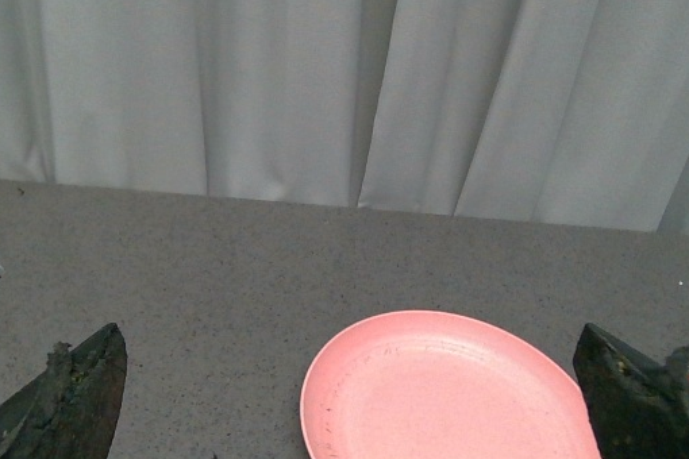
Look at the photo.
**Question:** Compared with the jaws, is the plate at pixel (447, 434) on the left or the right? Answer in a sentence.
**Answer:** Relative to the gripper, the plate is on the right.

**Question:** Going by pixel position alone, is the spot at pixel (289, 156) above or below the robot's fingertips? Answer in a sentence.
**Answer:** The spot at pixel (289, 156) appears above the robot's fingertips in the photo.

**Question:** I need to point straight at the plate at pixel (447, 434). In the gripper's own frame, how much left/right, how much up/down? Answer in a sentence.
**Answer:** In the gripper's frame, pointing the fingers straight at the plate at pixel (447, 434) calls for a shift of 107mm right and 266mm down.

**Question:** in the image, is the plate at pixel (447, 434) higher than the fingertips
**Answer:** No.

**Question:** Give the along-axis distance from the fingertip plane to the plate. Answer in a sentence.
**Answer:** Along the gripper's pointing direction, the plate lies ahead of the fingertips by 204mm.

